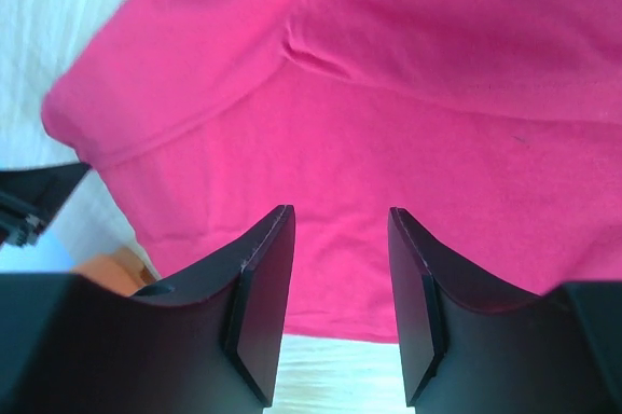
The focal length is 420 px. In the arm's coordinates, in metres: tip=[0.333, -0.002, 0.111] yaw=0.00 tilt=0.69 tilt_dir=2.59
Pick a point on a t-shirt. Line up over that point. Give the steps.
T-shirt: at (431, 65)
Spot straight below the gripper: (450, 117)
Offset right in the picture ≈ -0.004 m
Offset up in the picture ≈ 0.033 m
Picture right, in the arm's axes = (cos(yaw), sin(yaw)) = (cos(0.00), sin(0.00)) = (1.000, 0.000)
Picture up, in the arm's axes = (-sin(yaw), cos(yaw)) = (0.000, 1.000)
Move = offset right × picture right + offset up × picture up = -0.004 × (1.000, 0.000) + 0.033 × (0.000, 1.000) = (-0.004, 0.033) m
Goal = tip + move = (0.333, -0.002) + (-0.004, 0.033) = (0.329, 0.031) m
Distance to move = √((-0.004)² + 0.033²) = 0.033 m
Lined up already (within 0.02 m)? 0.033 ≥ 0.02, so no
